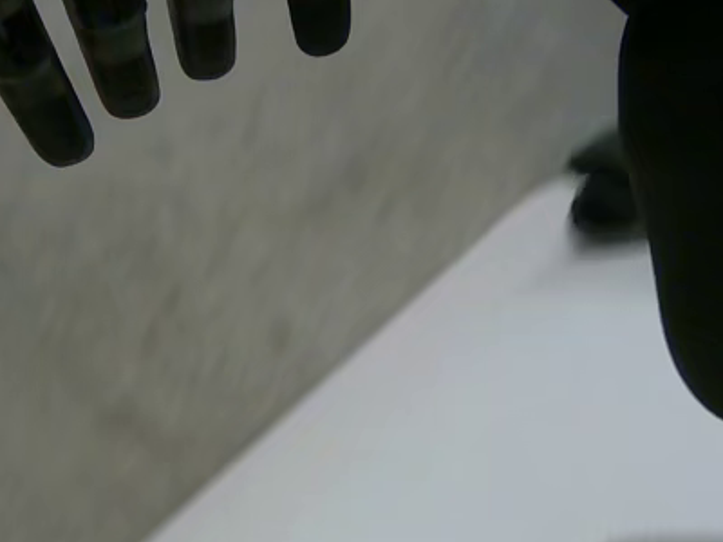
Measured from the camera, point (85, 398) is 621 mm away.
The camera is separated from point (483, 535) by 390 mm.
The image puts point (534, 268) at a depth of 718 mm.
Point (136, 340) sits 654 mm from the camera.
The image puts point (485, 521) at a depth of 402 mm.
